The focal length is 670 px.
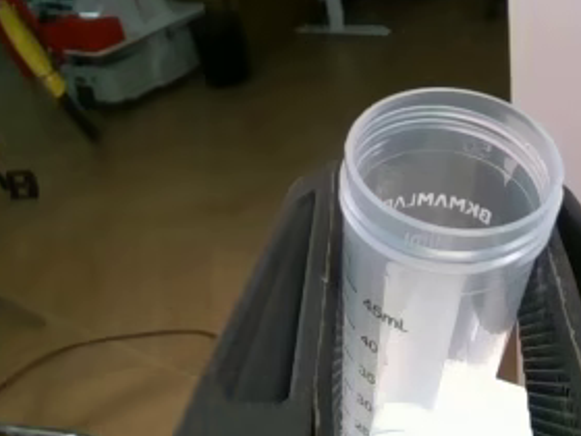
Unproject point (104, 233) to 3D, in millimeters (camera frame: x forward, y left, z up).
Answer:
(2172, 574, -49)

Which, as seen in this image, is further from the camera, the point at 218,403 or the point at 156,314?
the point at 156,314

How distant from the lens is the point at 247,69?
308.6cm

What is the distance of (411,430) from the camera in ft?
0.408

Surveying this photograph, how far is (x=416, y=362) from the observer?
111 mm

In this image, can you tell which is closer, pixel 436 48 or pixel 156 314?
pixel 156 314

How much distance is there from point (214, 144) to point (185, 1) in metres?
1.062

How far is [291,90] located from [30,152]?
1.076 meters

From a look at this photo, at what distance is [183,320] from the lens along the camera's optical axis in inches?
68.49

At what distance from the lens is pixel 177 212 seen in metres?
2.188

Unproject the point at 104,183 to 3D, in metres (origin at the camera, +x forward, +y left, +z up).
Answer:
(2.458, 0.650, 0.121)

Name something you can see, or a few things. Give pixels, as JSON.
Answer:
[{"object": "clear tube", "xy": [436, 281]}]

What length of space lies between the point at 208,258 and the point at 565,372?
1.878 metres

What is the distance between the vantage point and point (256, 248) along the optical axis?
6.336 ft

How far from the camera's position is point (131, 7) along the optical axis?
122.16 inches

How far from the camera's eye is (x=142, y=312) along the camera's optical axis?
1.811 metres

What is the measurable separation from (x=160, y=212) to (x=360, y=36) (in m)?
1.457
